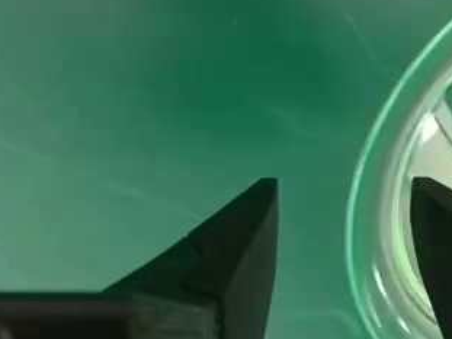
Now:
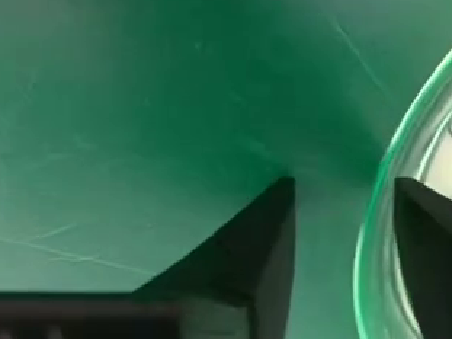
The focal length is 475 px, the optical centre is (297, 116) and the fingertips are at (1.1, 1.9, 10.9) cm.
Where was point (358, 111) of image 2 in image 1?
[360, 89]
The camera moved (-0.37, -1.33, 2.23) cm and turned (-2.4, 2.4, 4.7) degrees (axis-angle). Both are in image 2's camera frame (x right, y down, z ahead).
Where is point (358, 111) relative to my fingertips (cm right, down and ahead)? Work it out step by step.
Match in image 1: (360, 89)
Lens distortion: small
Without the rotation = (360, 89) rotated by (2.4, -2.4, -4.7) degrees = (337, 65)
Shift in y = 65 − 111 = -46 px
Pixels from centre = 65 − 116 = -51 px
Depth = (focal length × move down − pixels from centre × move ahead) / shift = (475 × (-1.33) − (-51) × 2.23) / (-46) = (-631.75 − (-113.73)) / (-46) = -518.02 / (-46) = 11.3 cm
Right of the camera = (x − centre x) × depth / focal length = (358 − 297) × 11.3 / 475 = 1.5 cm
Down from the camera = (y − centre y) × depth / focal length = (111 − 116) × 11.3 / 475 = -0.1 cm
Offset = (right, down, depth) − fingertips = (1.5, -0.1, 11.3) − (1.1, 1.9, 10.9) = (0.4, -2.0, 0.4) cm
Would the fingertips close on that exact spot? maybe
